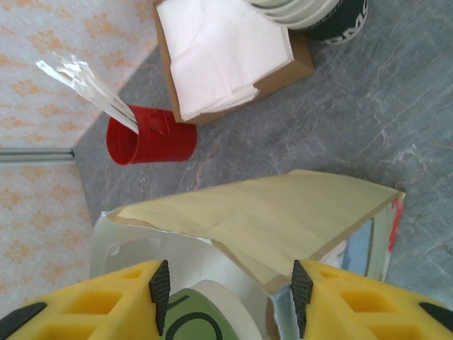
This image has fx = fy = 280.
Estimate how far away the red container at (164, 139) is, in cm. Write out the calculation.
True size ≈ 14.6 cm
Edge pixels: (106, 135), (196, 135)
Size in pixels = 196 − 106 = 90 px
Distance from the camera = focal length × true size ÷ size in pixels = 280 × 14.6 ÷ 90 = 45.4 cm
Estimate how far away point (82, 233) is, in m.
0.816
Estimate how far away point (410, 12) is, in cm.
27.8
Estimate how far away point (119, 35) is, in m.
0.519
